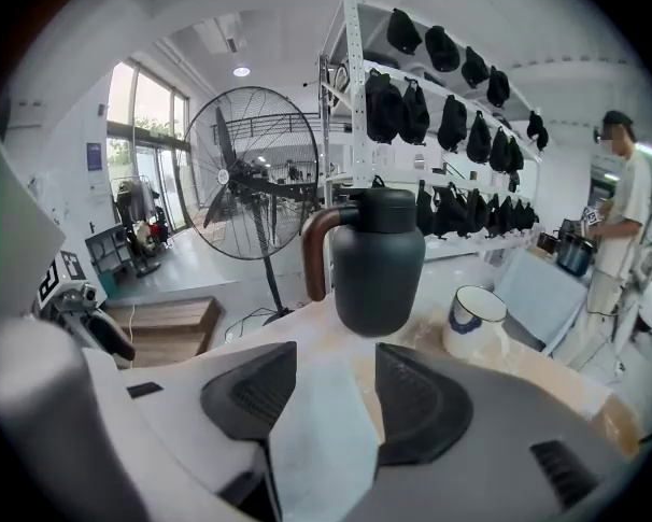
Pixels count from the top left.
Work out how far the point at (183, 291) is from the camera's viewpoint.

around 119.5 cm

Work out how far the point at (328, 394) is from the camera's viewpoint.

around 16.8 cm

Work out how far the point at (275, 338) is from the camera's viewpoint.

around 25.1 cm

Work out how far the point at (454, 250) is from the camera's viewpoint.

around 78.2 cm

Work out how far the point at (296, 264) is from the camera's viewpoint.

around 143.7 cm

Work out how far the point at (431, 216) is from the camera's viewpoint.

around 56.4 cm

